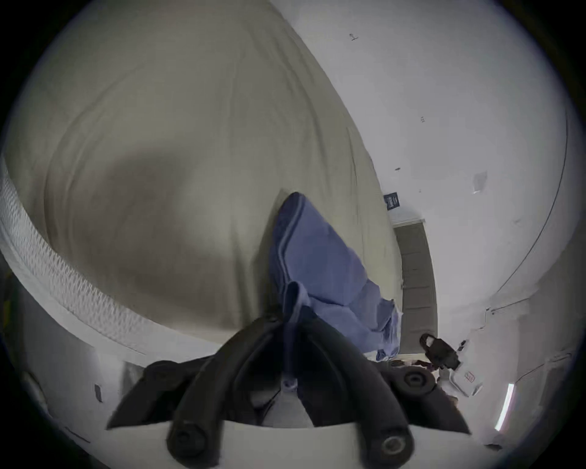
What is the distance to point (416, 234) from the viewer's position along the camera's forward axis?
51.83 inches

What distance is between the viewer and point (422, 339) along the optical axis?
296 mm

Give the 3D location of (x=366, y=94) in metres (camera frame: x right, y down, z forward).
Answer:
(0.442, -0.849, 0.754)

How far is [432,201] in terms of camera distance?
48.20 inches

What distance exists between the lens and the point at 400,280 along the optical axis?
106.5 cm

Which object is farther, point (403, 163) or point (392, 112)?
point (403, 163)

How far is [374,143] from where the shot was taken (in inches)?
39.73

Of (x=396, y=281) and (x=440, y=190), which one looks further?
(x=440, y=190)

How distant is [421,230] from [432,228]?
365 mm

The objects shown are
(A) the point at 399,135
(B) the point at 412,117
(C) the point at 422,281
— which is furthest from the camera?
(C) the point at 422,281

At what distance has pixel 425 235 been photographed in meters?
1.25

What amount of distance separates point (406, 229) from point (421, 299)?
2.204 feet

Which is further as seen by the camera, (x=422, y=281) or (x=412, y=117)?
(x=422, y=281)

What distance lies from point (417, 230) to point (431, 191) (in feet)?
1.23

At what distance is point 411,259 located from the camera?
1201mm

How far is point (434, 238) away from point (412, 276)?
874mm

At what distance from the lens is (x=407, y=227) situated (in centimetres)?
140.5

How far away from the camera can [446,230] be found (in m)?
1.42

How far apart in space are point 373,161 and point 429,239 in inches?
49.11

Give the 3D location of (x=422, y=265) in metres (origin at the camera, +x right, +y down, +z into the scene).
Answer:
(1.035, 0.240, 1.127)

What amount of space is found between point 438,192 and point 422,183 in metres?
0.21

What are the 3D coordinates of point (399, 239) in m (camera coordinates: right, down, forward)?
(0.957, 0.036, 1.374)

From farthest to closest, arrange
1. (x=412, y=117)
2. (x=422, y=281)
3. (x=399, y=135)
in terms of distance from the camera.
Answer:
(x=422, y=281) > (x=399, y=135) > (x=412, y=117)
